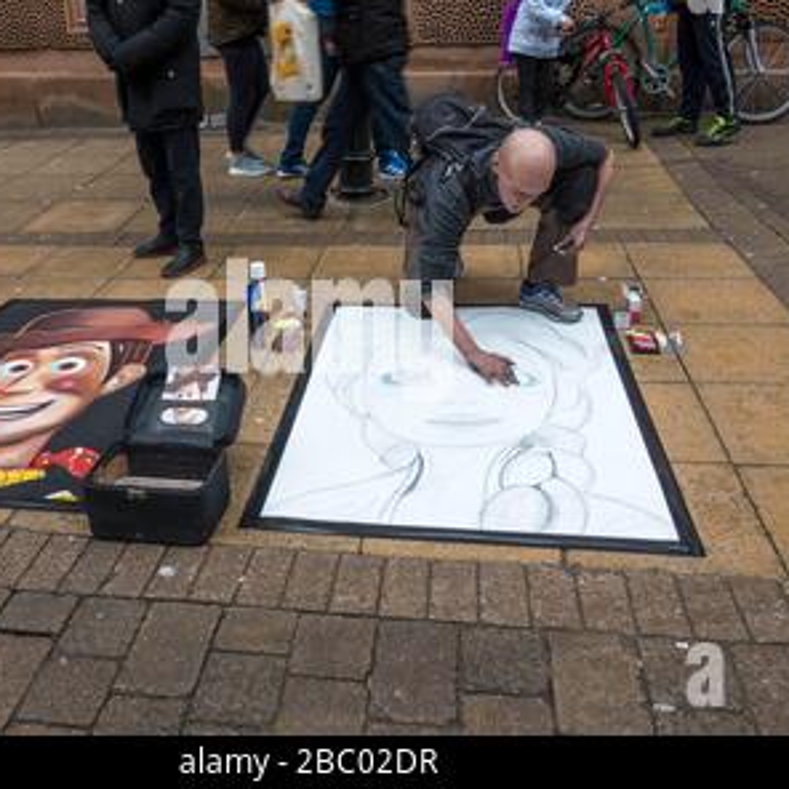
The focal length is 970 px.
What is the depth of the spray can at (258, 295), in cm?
435.7
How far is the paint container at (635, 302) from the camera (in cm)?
410.2
